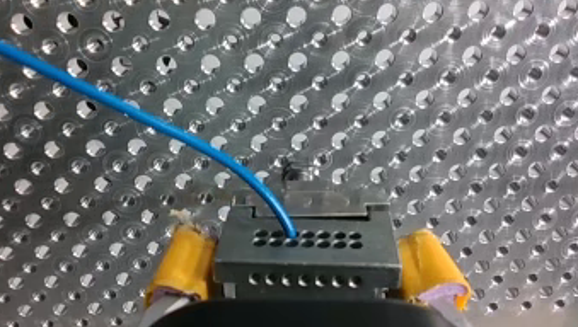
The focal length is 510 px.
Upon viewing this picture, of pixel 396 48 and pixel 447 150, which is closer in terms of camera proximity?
pixel 396 48

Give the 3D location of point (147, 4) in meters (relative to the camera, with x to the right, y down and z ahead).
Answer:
(-0.061, -0.069, 0.226)

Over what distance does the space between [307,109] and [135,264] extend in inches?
5.14

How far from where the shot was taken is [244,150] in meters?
0.256

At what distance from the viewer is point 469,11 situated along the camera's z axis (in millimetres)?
228

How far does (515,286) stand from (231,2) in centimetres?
22.0

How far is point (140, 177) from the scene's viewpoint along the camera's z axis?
262mm

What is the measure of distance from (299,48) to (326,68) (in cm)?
1.6

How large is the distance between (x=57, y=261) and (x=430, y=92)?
0.217m

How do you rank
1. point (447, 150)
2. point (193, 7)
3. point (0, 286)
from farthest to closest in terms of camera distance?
point (0, 286) > point (447, 150) > point (193, 7)

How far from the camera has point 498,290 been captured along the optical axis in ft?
0.962

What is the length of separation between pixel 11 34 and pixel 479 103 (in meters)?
0.217

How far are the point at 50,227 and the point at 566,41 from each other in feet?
0.893

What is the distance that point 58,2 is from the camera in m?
0.225

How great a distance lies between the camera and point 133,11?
0.227 meters

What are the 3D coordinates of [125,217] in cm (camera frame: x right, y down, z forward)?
(-8.6, 2.8, 27.2)

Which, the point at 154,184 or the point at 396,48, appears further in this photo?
the point at 154,184

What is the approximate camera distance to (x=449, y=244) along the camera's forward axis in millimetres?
280

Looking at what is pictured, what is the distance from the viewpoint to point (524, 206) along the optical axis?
0.888ft

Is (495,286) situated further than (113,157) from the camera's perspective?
Yes

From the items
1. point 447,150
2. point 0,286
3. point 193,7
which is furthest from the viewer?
point 0,286

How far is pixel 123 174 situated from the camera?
0.859 feet

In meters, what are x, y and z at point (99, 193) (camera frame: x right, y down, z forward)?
(-0.097, 0.015, 0.266)
